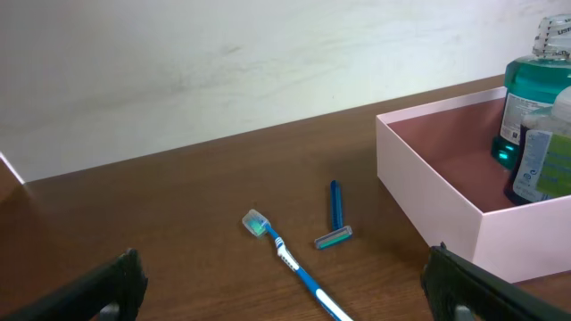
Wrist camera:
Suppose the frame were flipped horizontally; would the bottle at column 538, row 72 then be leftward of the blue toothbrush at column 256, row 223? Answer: yes
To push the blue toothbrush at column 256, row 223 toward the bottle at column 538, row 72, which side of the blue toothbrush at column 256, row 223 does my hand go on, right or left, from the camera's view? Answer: left
